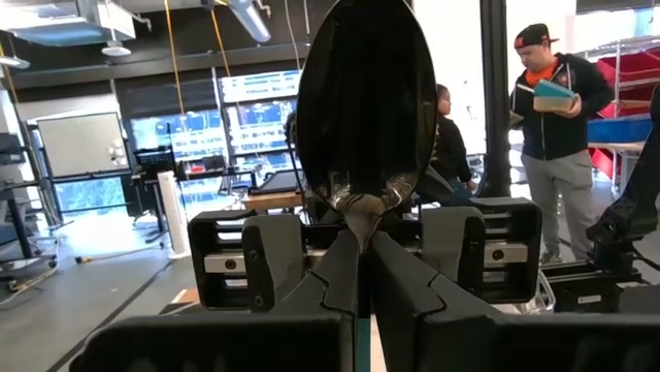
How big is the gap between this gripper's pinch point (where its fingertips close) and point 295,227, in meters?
0.06

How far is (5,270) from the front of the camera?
10.028 feet

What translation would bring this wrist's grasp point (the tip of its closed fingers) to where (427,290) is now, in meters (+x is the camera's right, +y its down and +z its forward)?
(0.009, 0.001, -0.043)

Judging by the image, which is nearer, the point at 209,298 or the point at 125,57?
the point at 209,298

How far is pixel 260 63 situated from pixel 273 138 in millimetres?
1001

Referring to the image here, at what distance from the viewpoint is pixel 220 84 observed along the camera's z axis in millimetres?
4420

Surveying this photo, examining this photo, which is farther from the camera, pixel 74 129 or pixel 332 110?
pixel 74 129

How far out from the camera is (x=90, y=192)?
172.34 inches

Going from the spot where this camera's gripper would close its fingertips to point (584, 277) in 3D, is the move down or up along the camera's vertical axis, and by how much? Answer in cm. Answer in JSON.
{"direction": "down", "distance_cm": 16.1}

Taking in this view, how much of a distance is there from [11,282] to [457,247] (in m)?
4.18

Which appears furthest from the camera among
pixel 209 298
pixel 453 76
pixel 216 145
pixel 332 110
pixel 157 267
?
pixel 216 145

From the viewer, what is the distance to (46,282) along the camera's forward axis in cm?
308.2

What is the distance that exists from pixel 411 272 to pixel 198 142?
188.28 inches

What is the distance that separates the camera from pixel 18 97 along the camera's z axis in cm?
429.7

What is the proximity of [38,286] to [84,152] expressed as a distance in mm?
1988

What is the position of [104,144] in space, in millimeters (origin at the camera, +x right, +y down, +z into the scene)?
(-2990, -587, 4321)

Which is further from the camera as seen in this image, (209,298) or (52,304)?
(52,304)

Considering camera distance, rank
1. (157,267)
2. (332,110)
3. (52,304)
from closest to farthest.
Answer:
(332,110) → (52,304) → (157,267)

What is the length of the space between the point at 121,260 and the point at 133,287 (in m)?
0.81

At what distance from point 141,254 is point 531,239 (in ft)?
13.32

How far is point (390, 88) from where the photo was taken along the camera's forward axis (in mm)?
101

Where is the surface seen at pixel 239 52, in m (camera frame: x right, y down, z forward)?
(-1.229, -1.793, 4.358)

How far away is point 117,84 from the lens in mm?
4343

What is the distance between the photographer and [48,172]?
14.176 ft

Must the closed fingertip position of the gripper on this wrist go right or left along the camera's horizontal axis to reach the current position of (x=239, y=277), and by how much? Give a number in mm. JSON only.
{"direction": "left", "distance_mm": 59}

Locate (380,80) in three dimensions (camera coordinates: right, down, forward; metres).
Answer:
(0.014, -0.033, 0.100)

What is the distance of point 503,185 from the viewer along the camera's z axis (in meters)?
0.64
